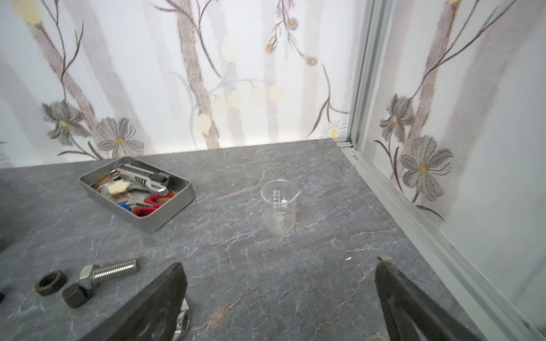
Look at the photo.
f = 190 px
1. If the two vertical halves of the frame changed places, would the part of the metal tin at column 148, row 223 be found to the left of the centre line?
no
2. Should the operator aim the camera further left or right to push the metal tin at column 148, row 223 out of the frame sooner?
right
